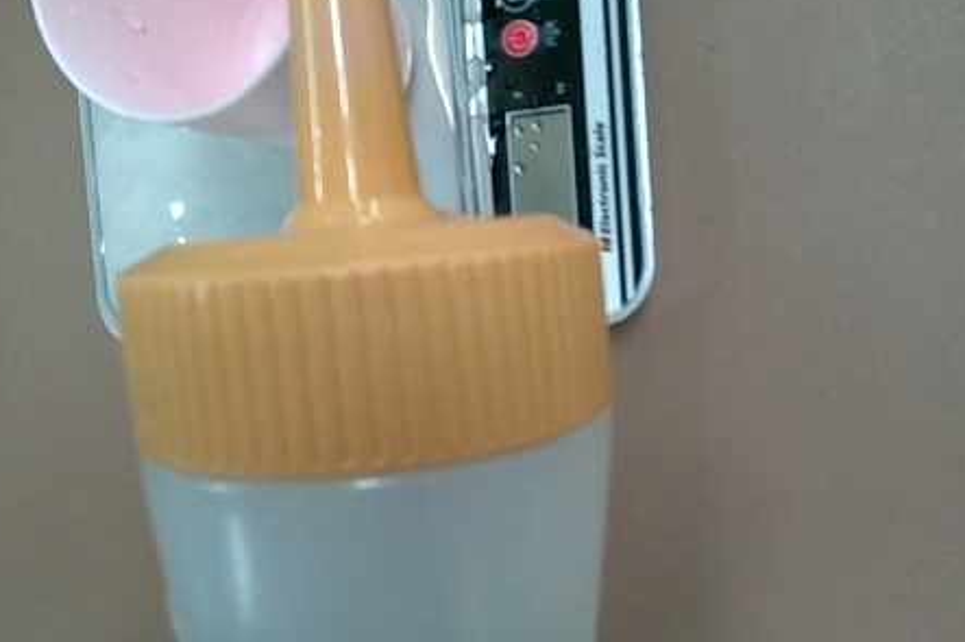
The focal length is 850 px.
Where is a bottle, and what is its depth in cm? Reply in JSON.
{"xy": [371, 384], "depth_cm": 7.3}
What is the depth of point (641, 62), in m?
0.267
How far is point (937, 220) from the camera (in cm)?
26.5
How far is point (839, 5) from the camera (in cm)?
26.8
